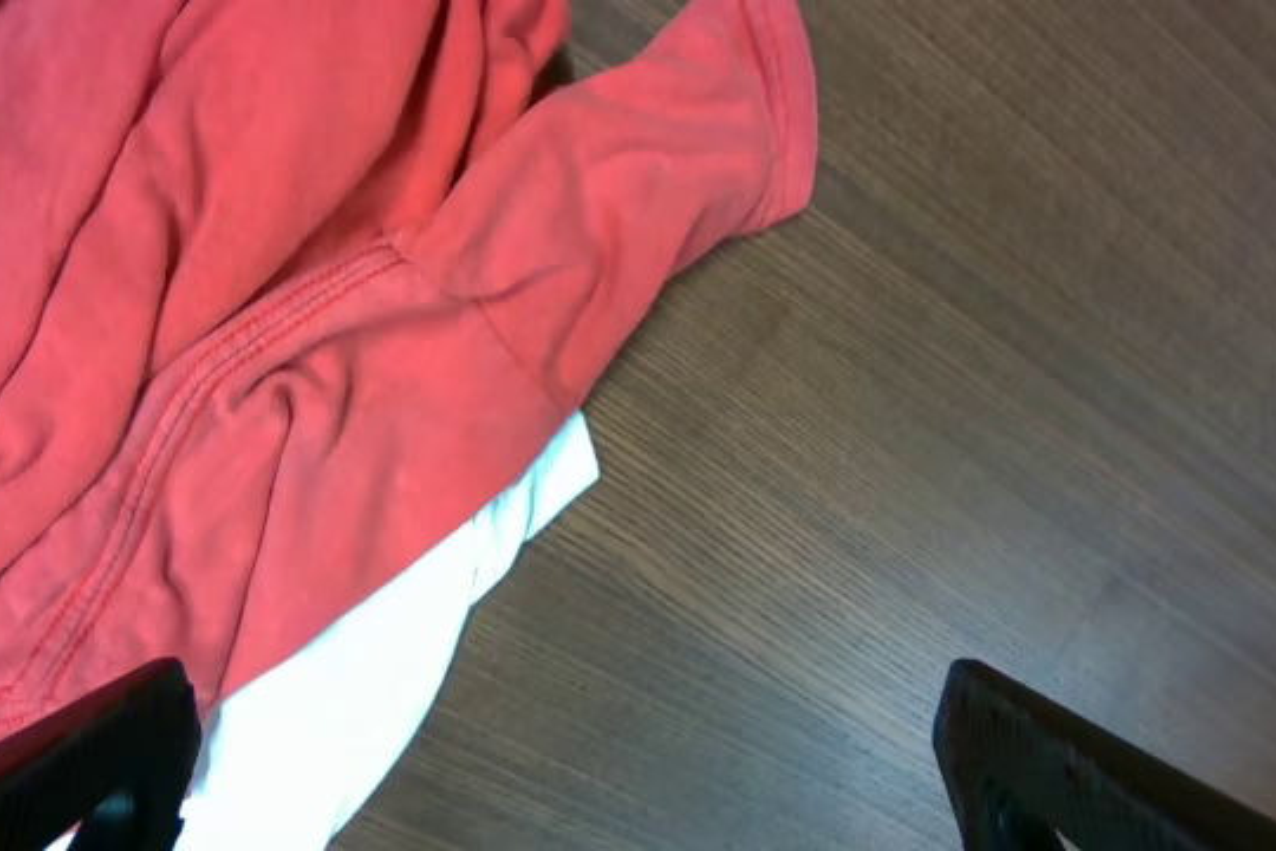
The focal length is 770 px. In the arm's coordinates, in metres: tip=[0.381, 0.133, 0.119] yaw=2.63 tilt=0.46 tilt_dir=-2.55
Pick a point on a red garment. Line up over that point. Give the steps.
Red garment: at (211, 346)
Spot straight below the gripper: (473, 528)
Offset right in the picture ~ -0.064 m
Offset up in the picture ~ 0.048 m
Picture right, in the arm's axes = (cos(yaw), sin(yaw)) = (cos(2.63), sin(2.63)) = (-0.872, 0.490)
Picture up, in the arm's axes = (-sin(yaw), cos(yaw)) = (-0.490, -0.872)
Move = offset right * picture right + offset up * picture up = -0.064 * (-0.872, 0.490) + 0.048 * (-0.490, -0.872) = (0.032, -0.073) m
New position = tip + move = (0.381, 0.133) + (0.032, -0.073) = (0.413, 0.060) m
Length of the move = sqrt(0.032**2 + (-0.073)**2) = 0.080 m
Already lined up (within 0.02 m)? 0.080 >= 0.02, so no
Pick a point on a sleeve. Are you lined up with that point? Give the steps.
Sleeve: at (653, 164)
Spot straight below the gripper: (473, 528)
Offset right in the picture ~ 0.045 m
Offset up in the picture ~ 0.099 m
Picture right, in the arm's axes = (cos(yaw), sin(yaw)) = (cos(2.63), sin(2.63)) = (-0.872, 0.490)
Picture up, in the arm's axes = (-sin(yaw), cos(yaw)) = (-0.490, -0.872)
Move = offset right * picture right + offset up * picture up = 0.045 * (-0.872, 0.490) + 0.099 * (-0.490, -0.872) = (-0.088, -0.064) m
New position = tip + move = (0.381, 0.133) + (-0.088, -0.064) = (0.293, 0.069) m
Length of the move = sqrt((-0.088)**2 + (-0.064)**2) = 0.109 m
Lined up (within 0.02 m)? 0.109 >= 0.02, so no
